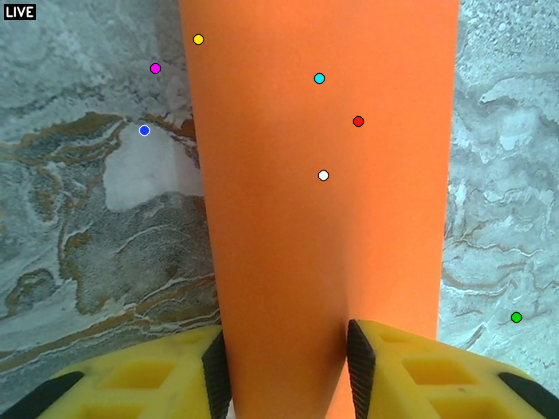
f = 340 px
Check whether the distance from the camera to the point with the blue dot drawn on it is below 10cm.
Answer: yes
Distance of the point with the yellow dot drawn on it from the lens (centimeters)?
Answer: approximately 6.4cm
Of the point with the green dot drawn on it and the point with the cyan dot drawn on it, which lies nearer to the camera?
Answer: the point with the cyan dot drawn on it
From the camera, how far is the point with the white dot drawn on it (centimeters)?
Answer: approximately 7.8cm
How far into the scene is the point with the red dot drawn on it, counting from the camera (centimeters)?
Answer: approximately 8.4cm
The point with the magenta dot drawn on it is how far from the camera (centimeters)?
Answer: approximately 6.9cm
